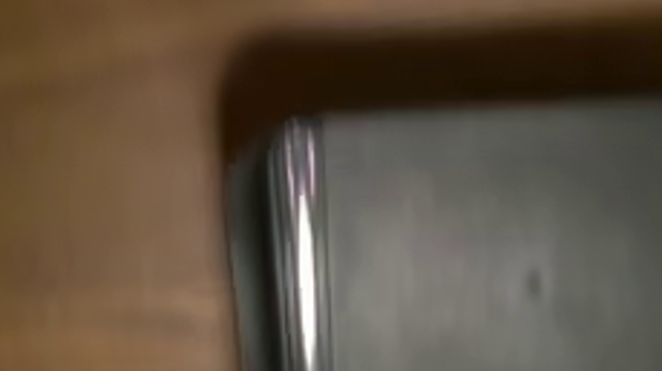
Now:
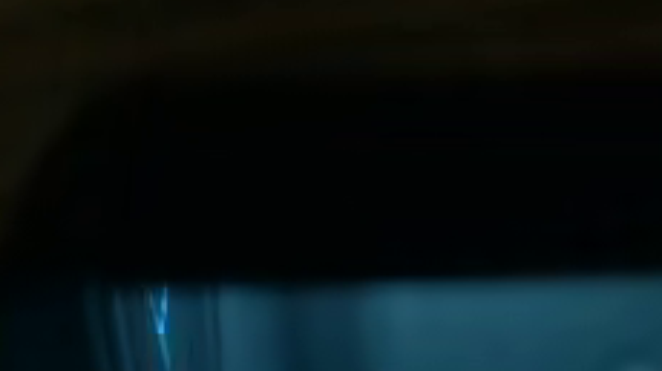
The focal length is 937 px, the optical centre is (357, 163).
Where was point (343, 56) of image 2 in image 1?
[369, 103]
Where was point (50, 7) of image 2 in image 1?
[258, 88]
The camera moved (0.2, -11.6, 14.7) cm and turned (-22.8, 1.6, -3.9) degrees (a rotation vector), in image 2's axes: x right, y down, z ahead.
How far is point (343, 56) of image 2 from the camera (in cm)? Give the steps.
Same point in image 1: (369, 103)
Lens distortion: small
Corrected for the turn = (369, 103) rotated by (22.8, -1.6, 3.9) degrees = (361, -303)
Shift in y = -303 - 56 = -359 px
Pixels from centre = -303 - 163 = -466 px
Depth = (focal length * move down - pixels from centre * move ahead) / shift = (937 * (-11.6) - (-466) * 14.7) / (-359) = (-10869.2 - (-6850.2)) / (-359) = -4019 / (-359) = 11.2 cm
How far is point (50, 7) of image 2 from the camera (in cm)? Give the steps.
Same point in image 1: (258, 88)
Lens distortion: small
Corrected for the turn = (258, 88) rotated by (22.8, -1.6, 3.9) degrees = (237, -332)
Shift in y = -332 - 7 = -339 px
Pixels from centre = -332 - 163 = -495 px
Depth = (focal length * move down - pixels from centre * move ahead) / shift = (937 * (-11.6) - (-495) * 14.7) / (-339) = (-10869.2 - (-7276.5)) / (-339) = -3592.7 / (-339) = 10.6 cm
